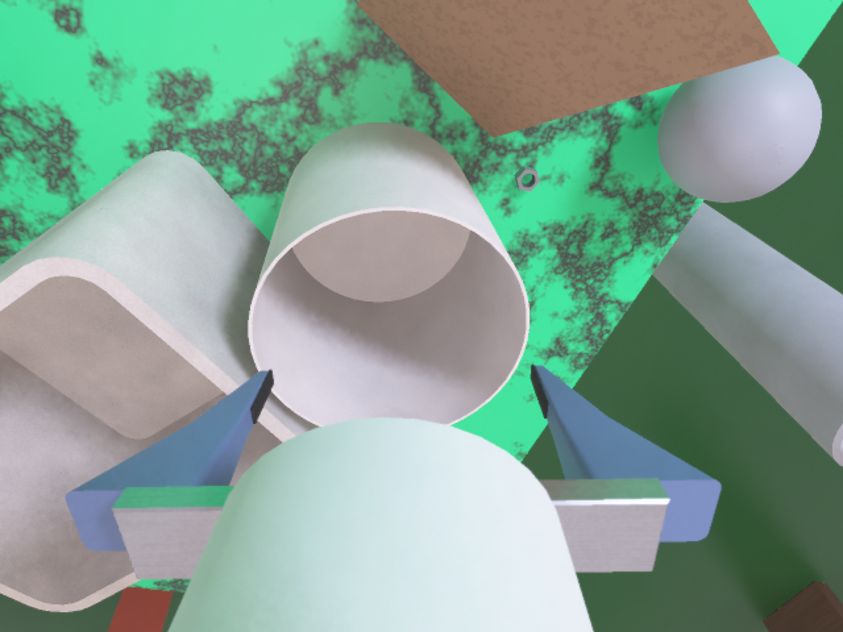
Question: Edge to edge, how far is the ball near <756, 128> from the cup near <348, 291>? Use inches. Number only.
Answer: 3.1

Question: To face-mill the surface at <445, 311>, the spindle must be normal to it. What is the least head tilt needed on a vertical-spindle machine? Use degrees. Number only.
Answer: 90

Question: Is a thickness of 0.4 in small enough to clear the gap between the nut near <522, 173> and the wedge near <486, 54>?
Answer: yes

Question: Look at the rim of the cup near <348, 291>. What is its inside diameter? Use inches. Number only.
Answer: 3.4

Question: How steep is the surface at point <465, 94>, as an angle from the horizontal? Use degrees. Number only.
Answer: 60

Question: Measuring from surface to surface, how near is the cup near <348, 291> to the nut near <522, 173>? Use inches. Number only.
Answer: 0.8

